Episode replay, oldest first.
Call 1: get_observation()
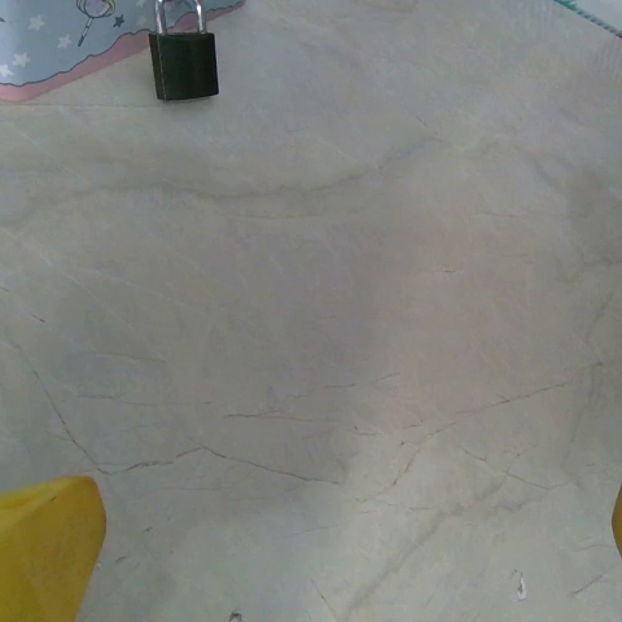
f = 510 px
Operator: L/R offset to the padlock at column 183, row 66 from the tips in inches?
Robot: 3.2 to the left
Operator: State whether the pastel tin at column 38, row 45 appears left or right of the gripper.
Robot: left
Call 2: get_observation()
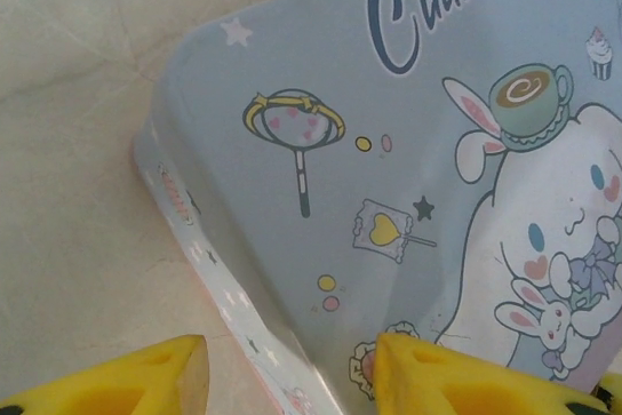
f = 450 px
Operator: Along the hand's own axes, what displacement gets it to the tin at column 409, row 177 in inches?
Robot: 1.1 to the right; 1.1 up; 1.1 forward
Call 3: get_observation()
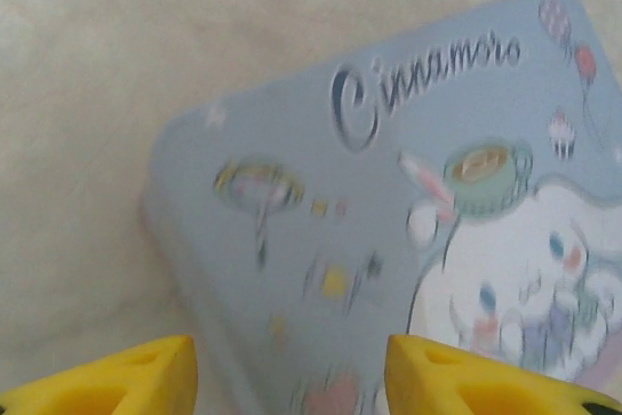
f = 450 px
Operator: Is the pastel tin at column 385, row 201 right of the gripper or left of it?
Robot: right
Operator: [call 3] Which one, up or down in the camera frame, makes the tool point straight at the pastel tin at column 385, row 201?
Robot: up
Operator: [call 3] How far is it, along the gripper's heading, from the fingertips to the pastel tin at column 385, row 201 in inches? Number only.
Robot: 1.5
